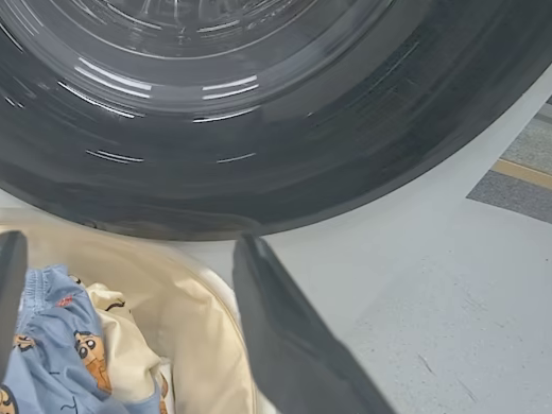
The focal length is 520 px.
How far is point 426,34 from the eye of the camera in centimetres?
38.4

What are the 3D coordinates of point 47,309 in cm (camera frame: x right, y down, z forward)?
(-18.1, 8.3, 38.8)

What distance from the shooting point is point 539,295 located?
120.5 centimetres

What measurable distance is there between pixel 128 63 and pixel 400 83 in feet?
0.672

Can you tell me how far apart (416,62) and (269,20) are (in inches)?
4.29

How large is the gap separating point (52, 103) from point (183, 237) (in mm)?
160

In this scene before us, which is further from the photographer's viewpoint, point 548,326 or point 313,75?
point 548,326

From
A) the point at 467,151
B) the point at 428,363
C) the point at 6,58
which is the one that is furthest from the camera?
the point at 428,363

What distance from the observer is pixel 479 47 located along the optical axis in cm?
38.4

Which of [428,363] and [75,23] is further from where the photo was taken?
[428,363]

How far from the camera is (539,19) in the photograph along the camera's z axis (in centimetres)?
37.0

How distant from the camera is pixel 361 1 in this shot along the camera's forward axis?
0.402 meters

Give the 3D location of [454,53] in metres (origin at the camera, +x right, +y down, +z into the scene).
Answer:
(0.118, -0.103, 0.388)

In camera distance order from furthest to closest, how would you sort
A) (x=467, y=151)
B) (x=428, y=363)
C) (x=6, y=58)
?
1. (x=428, y=363)
2. (x=467, y=151)
3. (x=6, y=58)

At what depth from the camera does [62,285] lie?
401 millimetres

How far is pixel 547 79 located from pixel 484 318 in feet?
2.267

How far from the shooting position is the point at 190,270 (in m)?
0.487

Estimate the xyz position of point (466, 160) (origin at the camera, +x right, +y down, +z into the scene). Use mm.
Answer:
(159, -38, 488)

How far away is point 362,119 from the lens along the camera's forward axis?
0.415m

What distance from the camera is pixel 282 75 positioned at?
1.419ft

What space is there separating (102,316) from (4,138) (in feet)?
0.543

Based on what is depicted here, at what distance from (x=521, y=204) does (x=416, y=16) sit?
3.896 feet
